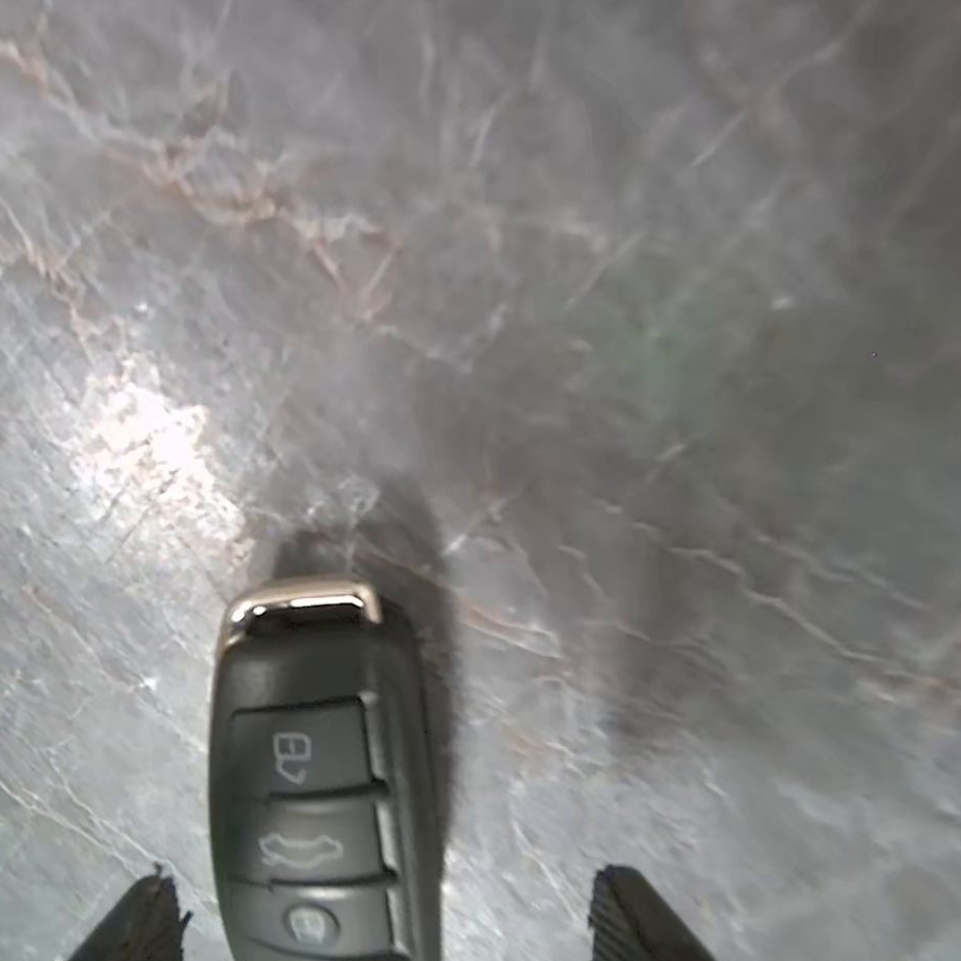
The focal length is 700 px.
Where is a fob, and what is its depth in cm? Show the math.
Pixel: (319, 776)
Opposite edges: (209, 817), (435, 801)
Span in pixels = sqrt((435 - 209)^2 + (817 - 801)^2) = 227 px
Physical span ≈ 3.2 cm
Depth = focal length * physical span / span in pixels = 700 * 3.2 / 227 = 9.9 cm
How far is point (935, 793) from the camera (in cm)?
10.7
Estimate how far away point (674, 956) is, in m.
0.076
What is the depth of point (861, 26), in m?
0.074
